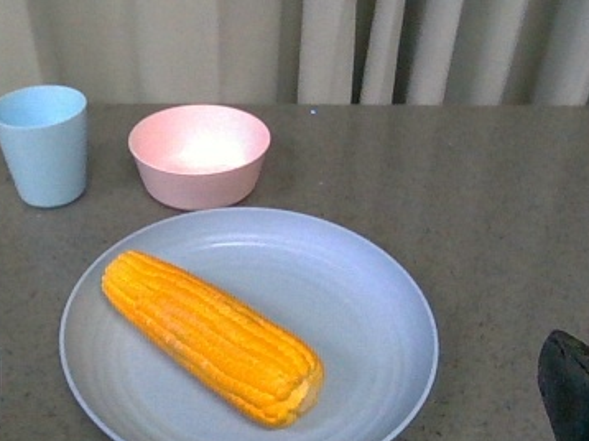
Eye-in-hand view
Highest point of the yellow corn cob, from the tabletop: 5 centimeters
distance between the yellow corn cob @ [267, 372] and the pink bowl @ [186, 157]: 31 centimeters
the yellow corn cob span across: 5 centimeters
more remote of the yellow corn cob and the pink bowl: the pink bowl
